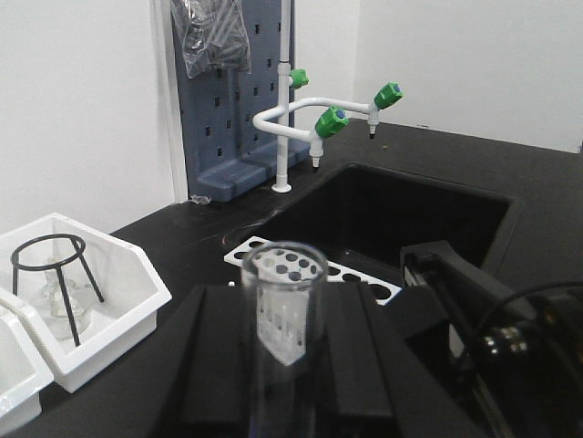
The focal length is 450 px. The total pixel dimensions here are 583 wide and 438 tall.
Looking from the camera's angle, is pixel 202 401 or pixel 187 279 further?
pixel 187 279

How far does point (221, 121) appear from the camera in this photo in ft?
3.19

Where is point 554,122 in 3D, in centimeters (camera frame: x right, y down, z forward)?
(75.3, -22.3, 125.6)

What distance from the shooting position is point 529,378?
0.713ft

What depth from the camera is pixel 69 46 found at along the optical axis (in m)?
0.69

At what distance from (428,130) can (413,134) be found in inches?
3.12

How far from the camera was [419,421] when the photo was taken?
0.07 m

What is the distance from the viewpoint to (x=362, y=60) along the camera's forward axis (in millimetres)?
1486

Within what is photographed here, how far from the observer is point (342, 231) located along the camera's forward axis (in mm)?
1187

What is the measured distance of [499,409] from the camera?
0.23 meters

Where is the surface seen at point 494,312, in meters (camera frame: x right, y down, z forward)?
(0.113, 0.059, 0.242)

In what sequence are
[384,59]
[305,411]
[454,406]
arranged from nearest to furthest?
[454,406]
[305,411]
[384,59]

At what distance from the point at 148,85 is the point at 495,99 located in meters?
0.99

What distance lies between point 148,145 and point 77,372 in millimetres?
465

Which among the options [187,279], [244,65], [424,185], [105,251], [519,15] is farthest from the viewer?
[519,15]

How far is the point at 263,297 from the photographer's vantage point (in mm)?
102

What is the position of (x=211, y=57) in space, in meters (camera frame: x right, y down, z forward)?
(-0.128, -0.261, 0.810)

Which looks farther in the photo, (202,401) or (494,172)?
(494,172)

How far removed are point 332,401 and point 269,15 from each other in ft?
3.42

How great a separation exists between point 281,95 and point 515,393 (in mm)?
768

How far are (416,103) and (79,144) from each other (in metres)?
1.06

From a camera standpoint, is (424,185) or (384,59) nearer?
(424,185)

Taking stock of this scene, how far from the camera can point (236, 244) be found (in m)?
0.81
